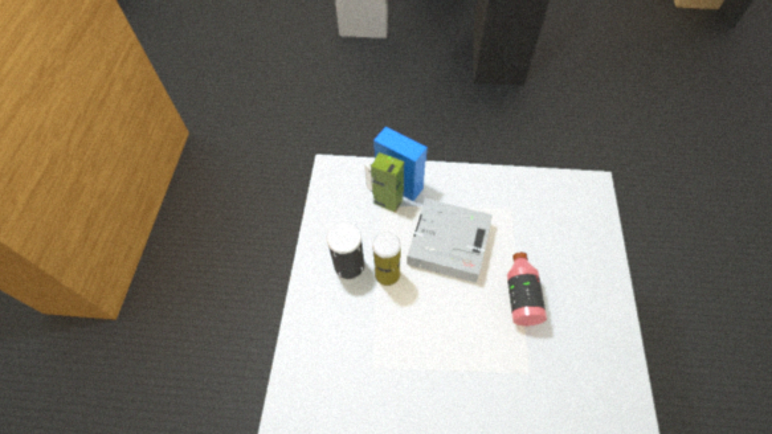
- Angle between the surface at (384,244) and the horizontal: 0°
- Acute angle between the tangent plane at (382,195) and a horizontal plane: 90°
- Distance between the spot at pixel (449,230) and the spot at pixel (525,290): 19.6cm
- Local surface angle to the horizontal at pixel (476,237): 0°
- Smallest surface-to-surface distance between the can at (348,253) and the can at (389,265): 2.4cm
